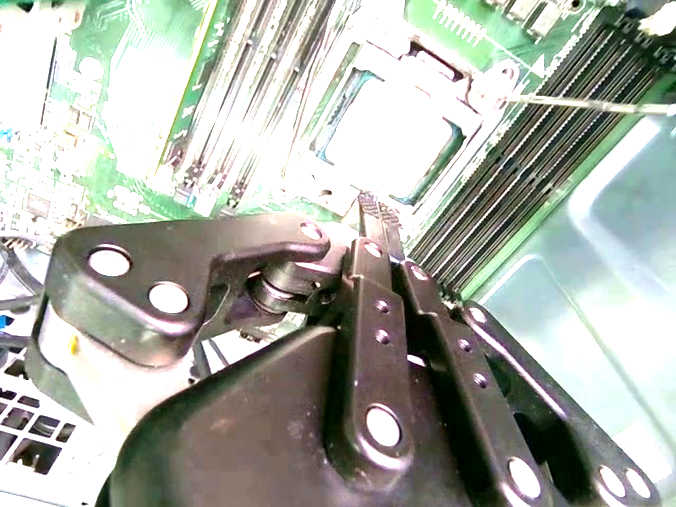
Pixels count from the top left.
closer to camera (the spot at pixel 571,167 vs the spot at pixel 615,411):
The spot at pixel 615,411
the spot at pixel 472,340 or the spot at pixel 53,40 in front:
The spot at pixel 472,340
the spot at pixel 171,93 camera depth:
0.176 m
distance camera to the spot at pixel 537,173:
0.191 m
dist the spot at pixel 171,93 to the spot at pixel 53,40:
0.047 m
